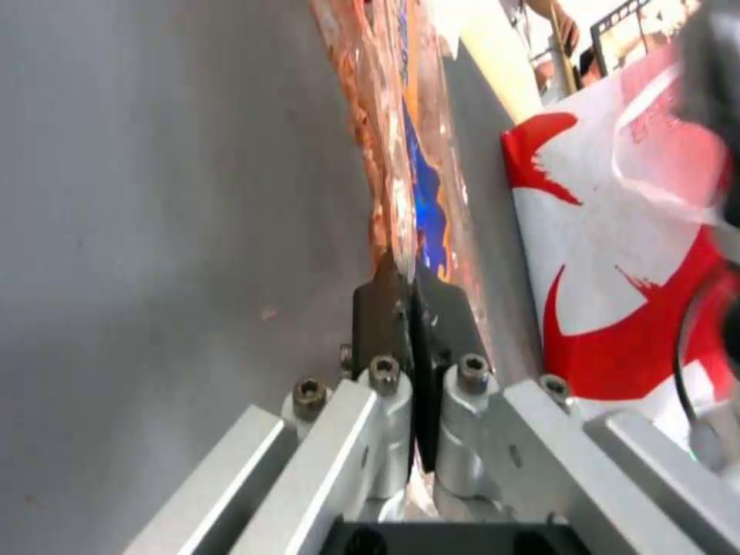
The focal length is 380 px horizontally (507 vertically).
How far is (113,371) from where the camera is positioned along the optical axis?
104 mm

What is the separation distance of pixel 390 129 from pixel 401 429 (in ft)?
0.236

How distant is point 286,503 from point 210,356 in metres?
0.075

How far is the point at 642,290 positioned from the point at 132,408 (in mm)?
362

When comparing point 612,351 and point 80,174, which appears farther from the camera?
point 612,351

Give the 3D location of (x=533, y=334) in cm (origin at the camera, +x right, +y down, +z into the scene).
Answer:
(16.1, 4.1, 36.9)

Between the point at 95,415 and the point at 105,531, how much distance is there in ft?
0.073

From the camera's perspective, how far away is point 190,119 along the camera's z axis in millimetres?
140

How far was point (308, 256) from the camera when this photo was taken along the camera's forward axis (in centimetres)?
17.1

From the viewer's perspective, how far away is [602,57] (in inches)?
51.41

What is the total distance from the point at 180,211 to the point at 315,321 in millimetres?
64

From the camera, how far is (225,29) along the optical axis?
6.37 inches

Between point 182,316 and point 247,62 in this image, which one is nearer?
point 182,316

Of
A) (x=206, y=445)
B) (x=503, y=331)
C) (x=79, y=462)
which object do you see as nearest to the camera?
(x=79, y=462)

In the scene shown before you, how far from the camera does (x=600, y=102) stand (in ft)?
1.227

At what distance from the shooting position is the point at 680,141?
0.975 feet

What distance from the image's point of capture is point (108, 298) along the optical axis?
4.21 inches

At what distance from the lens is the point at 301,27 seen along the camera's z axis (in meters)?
0.204

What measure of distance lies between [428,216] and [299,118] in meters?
0.083

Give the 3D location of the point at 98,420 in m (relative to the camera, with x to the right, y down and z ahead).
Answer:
(-0.072, 0.028, 0.099)

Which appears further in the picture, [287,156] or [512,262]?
[512,262]

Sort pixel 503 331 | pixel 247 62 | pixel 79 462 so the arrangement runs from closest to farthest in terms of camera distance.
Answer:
1. pixel 79 462
2. pixel 247 62
3. pixel 503 331

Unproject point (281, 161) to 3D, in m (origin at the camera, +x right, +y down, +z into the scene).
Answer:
(-0.040, -0.040, 0.171)
